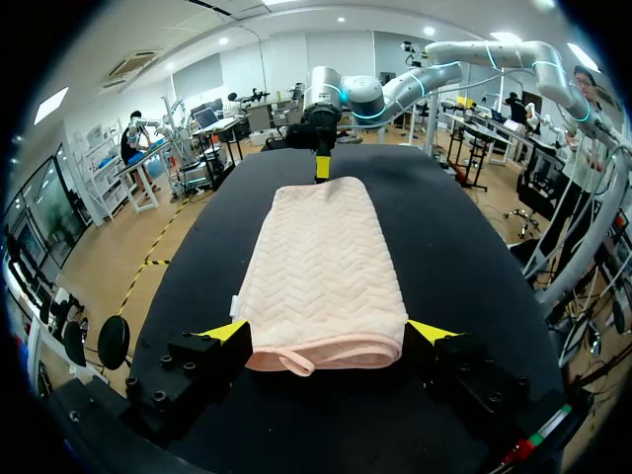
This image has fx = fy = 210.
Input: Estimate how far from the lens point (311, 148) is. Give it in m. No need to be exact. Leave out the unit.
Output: 0.42
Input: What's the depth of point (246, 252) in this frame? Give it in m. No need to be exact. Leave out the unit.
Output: 0.33
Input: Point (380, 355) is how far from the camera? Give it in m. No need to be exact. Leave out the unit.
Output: 0.18
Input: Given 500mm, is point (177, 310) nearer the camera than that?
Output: Yes
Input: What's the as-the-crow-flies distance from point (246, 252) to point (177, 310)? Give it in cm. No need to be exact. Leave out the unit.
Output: 15
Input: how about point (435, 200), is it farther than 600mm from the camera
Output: No
